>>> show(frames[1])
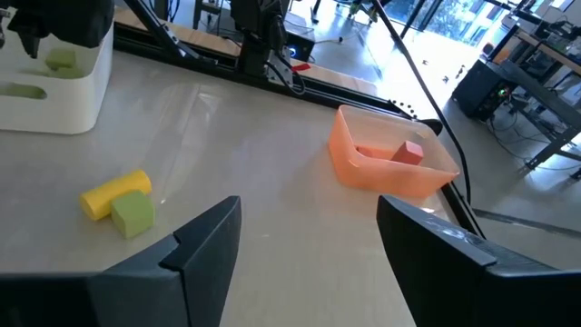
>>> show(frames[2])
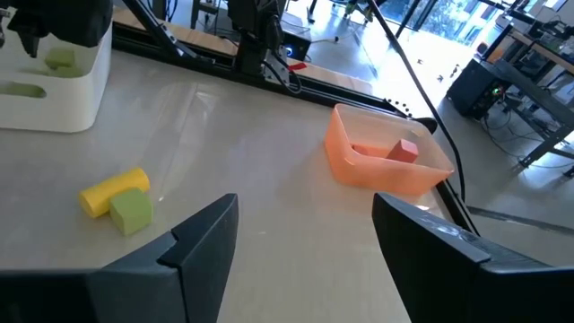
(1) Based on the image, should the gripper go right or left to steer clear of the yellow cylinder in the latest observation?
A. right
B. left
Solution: A
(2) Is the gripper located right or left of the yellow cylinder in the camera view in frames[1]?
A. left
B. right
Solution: B
